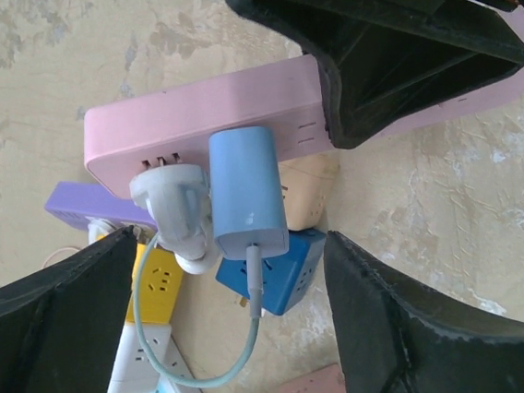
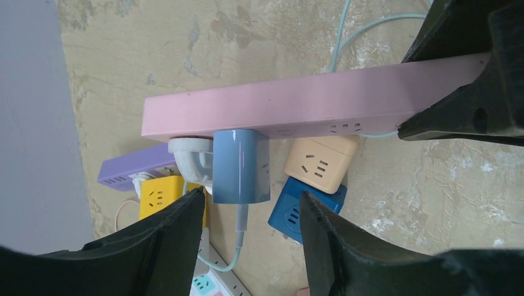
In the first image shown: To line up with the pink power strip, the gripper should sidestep left.
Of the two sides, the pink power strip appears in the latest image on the right.
